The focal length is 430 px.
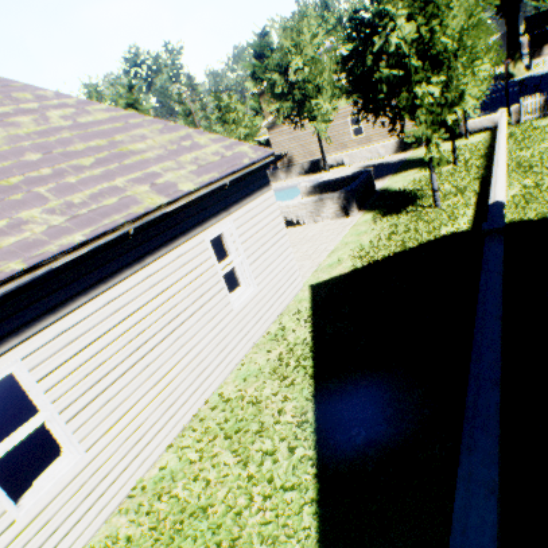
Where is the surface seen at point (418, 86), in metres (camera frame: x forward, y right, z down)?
(12.71, 4.19, -5.28)

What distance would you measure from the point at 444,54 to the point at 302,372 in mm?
10323

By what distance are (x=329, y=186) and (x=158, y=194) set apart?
13.9 m

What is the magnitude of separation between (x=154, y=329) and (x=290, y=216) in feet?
39.3

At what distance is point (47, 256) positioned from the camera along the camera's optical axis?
5.58 meters

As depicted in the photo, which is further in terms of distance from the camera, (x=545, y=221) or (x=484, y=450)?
(x=545, y=221)

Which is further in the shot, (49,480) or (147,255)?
(147,255)

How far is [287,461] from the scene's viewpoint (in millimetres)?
5772

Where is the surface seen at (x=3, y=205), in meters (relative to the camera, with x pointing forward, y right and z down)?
(6.10, -3.44, -0.83)

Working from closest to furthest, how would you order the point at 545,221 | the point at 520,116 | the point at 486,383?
the point at 486,383 < the point at 545,221 < the point at 520,116

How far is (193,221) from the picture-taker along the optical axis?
27.3 ft

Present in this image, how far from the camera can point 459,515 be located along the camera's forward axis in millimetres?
3336

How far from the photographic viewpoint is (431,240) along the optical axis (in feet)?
38.8

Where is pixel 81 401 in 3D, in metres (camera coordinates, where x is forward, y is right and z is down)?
(5.88, -2.54, 1.74)

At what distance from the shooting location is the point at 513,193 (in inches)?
534

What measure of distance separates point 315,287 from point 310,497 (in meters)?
6.92

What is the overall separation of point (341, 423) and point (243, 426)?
1.71 metres

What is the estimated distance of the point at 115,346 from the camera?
6466mm

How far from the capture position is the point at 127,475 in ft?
20.6

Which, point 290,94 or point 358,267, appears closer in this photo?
point 358,267

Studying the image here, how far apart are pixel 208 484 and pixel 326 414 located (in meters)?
1.99

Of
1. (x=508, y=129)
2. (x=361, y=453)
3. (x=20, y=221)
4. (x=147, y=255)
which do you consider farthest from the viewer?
(x=508, y=129)

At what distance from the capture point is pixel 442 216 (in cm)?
1368
